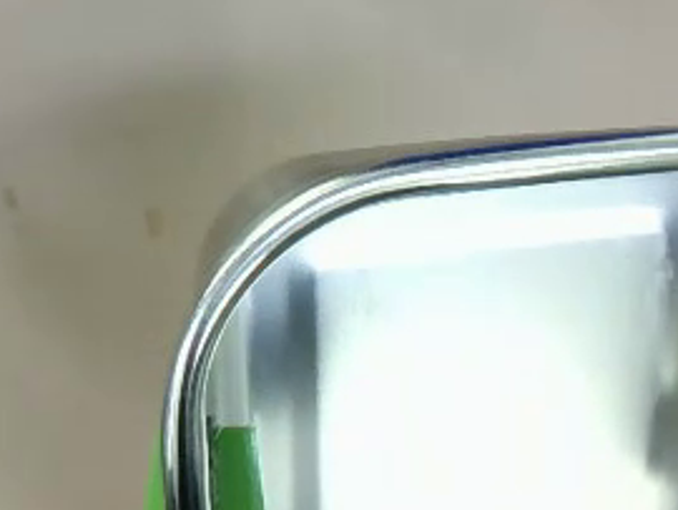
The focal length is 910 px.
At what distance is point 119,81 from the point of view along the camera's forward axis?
35.2 cm

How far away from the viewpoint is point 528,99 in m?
0.395

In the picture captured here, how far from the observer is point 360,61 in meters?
0.375

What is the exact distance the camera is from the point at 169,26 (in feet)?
1.159

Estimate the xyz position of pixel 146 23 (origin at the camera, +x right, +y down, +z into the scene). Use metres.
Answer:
(-0.075, -0.093, 0.351)

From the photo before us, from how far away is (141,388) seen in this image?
37.2 centimetres

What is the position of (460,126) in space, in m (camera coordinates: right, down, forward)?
(0.053, -0.054, 0.389)

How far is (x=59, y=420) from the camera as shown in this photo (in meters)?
0.365

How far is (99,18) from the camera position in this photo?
34.6 centimetres

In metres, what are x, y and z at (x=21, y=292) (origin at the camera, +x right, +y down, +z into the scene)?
(-0.128, 0.016, 0.354)

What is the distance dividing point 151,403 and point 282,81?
0.144 metres

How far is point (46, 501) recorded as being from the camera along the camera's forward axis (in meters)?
0.369

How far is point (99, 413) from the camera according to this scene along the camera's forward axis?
369 millimetres

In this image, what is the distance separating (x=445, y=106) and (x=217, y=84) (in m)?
0.098
